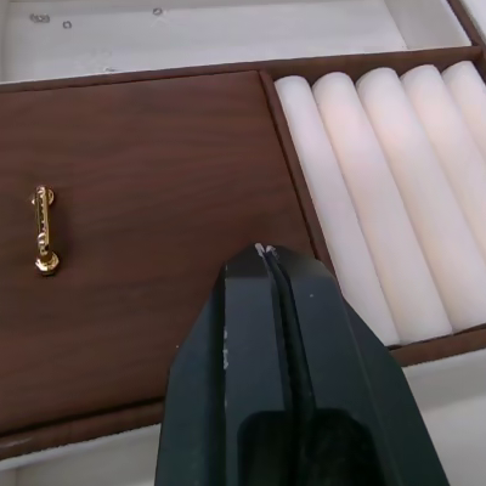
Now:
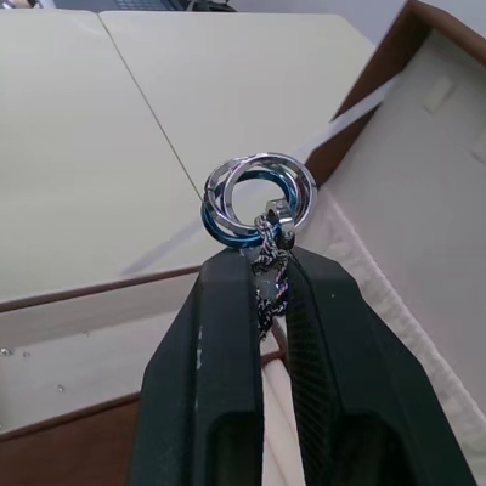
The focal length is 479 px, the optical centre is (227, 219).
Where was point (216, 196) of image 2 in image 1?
moved
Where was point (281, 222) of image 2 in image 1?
moved
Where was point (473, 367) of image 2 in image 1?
out of view
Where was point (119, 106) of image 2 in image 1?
out of view
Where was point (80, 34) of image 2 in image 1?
out of view
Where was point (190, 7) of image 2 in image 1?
out of view
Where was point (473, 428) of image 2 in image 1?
out of view
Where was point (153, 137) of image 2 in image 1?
out of view
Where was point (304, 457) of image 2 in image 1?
on the gripper
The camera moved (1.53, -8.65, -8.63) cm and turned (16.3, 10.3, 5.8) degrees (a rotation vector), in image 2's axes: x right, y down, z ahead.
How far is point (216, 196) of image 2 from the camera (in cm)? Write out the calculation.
In image 1: it moved, so can't triangulate
Depth by eye: about 10.4 cm
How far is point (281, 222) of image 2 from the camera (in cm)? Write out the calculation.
In image 1: it moved, so can't triangulate
Depth by eye: about 10.2 cm
